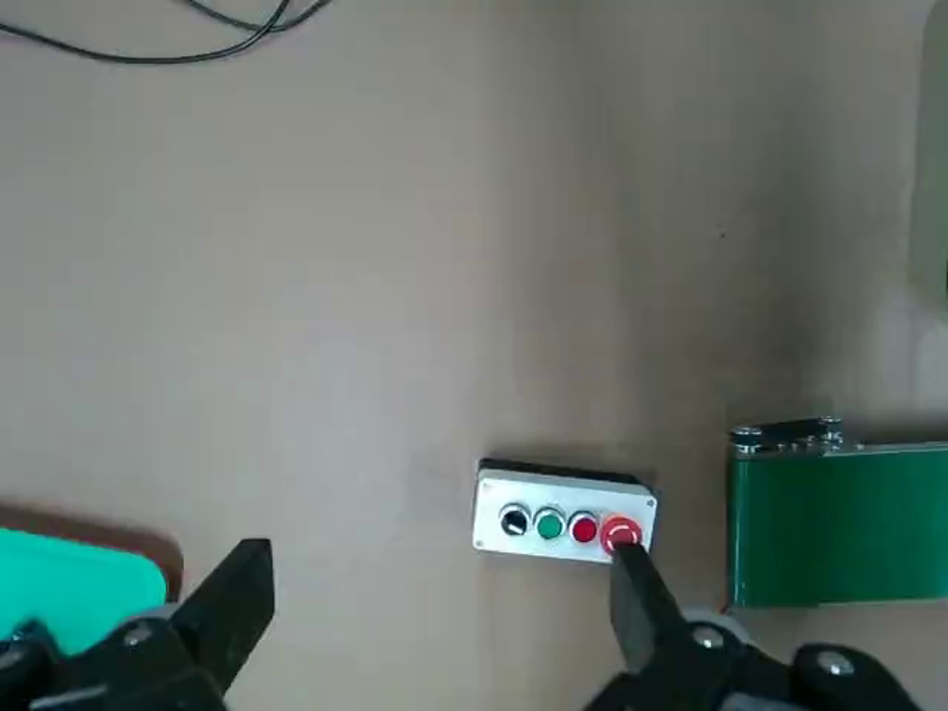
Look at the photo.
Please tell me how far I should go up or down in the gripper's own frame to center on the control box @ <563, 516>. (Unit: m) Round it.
down 0.14 m
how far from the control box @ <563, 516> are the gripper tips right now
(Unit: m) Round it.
0.41 m
